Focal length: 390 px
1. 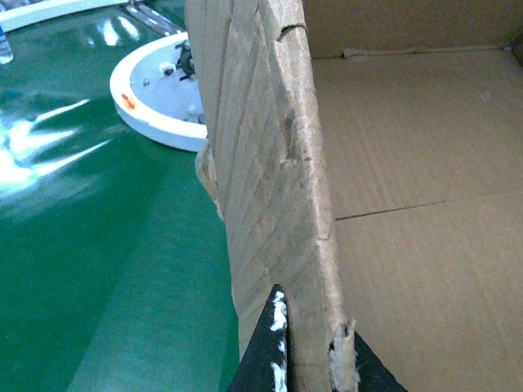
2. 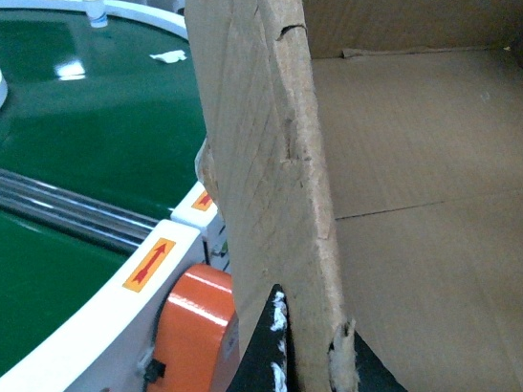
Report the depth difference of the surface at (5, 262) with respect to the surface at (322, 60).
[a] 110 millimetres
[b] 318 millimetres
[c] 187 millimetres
c
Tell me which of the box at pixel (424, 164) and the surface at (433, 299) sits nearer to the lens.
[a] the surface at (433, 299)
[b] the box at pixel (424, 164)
a
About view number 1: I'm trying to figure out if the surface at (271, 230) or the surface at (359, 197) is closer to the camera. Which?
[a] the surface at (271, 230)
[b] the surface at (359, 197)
a
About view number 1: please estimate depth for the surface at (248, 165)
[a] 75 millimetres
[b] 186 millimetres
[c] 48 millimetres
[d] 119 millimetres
d
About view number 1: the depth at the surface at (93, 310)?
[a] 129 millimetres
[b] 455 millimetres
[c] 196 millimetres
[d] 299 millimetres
b
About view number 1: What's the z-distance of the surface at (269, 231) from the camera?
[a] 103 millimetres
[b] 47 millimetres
a
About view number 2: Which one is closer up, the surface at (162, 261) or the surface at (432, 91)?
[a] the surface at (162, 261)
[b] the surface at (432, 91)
b
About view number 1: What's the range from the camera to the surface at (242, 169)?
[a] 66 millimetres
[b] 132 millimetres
b
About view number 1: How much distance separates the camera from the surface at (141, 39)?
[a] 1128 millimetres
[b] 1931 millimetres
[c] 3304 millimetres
a
